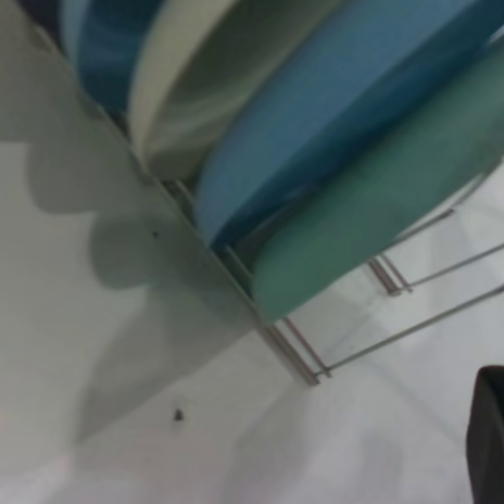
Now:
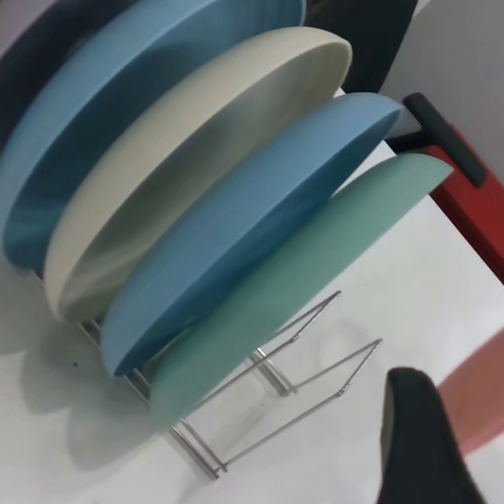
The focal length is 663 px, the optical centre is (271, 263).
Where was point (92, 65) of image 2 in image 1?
out of view
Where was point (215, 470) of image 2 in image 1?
[316, 375]
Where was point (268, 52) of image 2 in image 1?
out of view
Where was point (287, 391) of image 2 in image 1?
[399, 290]
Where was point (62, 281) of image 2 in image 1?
[148, 112]
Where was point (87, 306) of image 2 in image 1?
[174, 163]
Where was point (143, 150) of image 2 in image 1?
out of view
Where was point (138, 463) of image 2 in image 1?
[227, 359]
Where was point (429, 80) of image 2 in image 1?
out of view
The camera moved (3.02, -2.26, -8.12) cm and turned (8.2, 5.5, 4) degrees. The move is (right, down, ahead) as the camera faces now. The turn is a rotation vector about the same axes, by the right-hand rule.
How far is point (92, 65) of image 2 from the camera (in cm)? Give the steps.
In image 1: out of view, so can't triangulate
Depth ≈ 26.6 cm
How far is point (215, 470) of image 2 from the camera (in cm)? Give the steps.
In image 1: (316, 375)
Lens distortion: small
With the camera's turn undone = (316, 375) rotated by (-8.2, -5.5, -4) degrees = (264, 474)
Disparity in x = 264 - 215 = 49 px
Pixels from centre = 264 - 271 = -7 px
Depth = (focal length × move right - pixels from centre × move ahead) / disparity = (663 × 3.02 - (-7) × (-8.12)) / 49 = (2002.26 - 56.84) / 49 = 1945.42 / 49 = 39.7 cm
